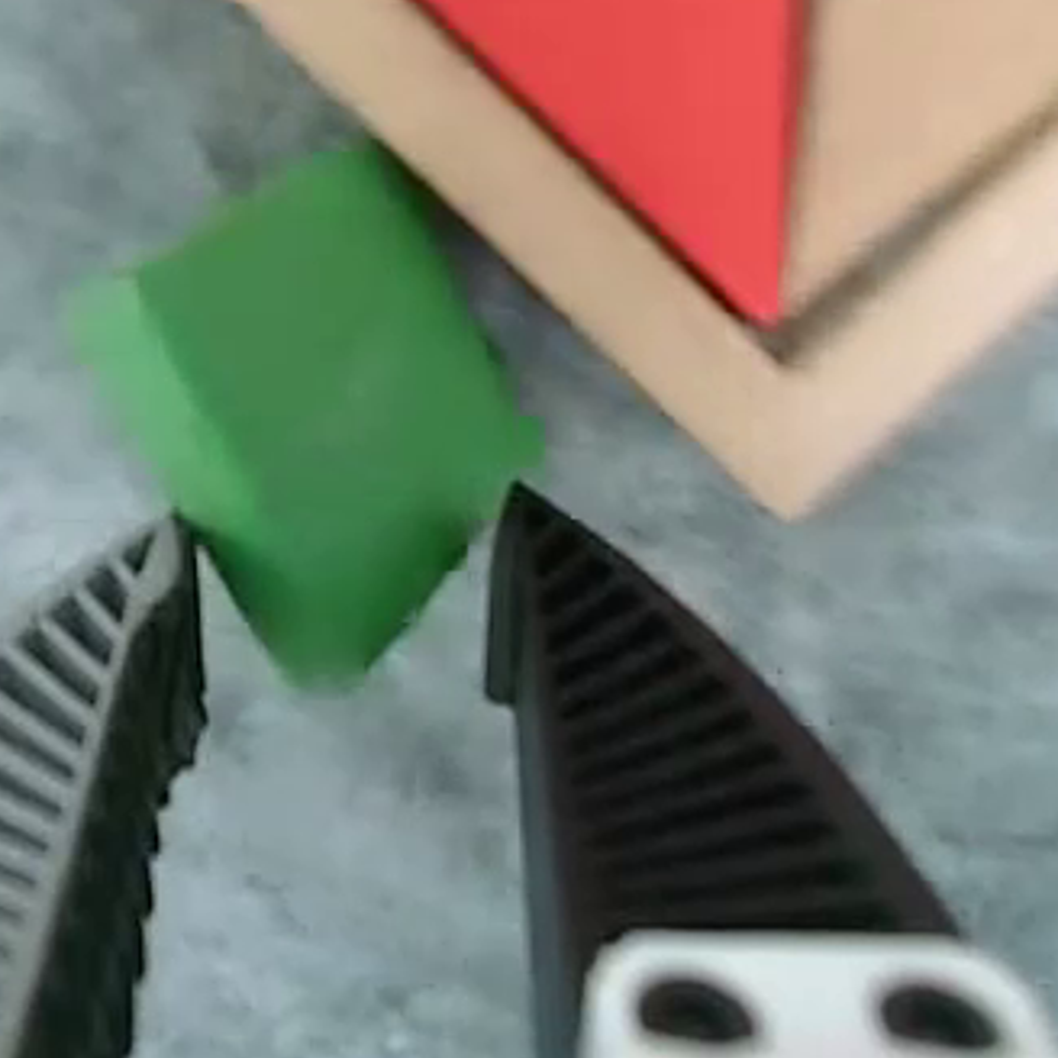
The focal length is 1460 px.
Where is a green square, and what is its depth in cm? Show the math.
Pixel: (308, 408)
Edge pixels: (215, 211), (440, 583)
Size in the image = √((440 − 215)² + (583 − 211)²) = 435 px
Actual size ≈ 3.6 cm
Depth = focal length × actual size / size in the image = 1460 × 3.6 / 435 = 12.1 cm
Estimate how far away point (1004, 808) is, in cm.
13.7
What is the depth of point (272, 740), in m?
0.137
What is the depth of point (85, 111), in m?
0.125
